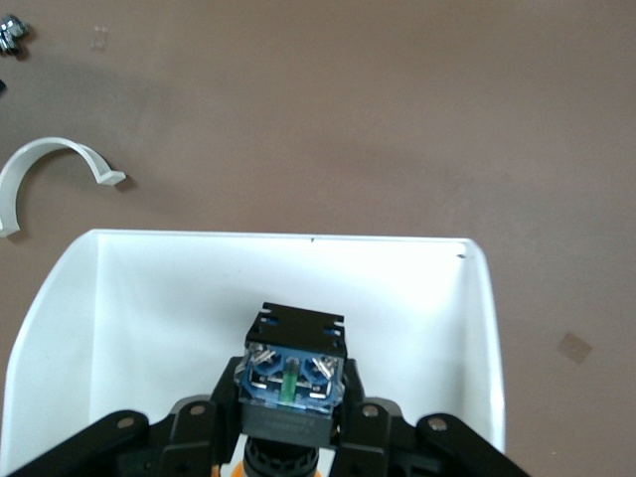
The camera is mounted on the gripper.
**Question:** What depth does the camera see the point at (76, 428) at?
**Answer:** about 0.271 m

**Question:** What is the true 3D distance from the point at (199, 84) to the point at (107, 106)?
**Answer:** about 0.132 m

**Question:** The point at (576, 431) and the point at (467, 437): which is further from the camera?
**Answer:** the point at (576, 431)

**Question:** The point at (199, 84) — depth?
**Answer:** about 0.493 m

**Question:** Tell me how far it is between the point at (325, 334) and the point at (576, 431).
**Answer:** about 0.426 m

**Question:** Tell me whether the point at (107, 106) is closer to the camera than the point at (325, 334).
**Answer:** no

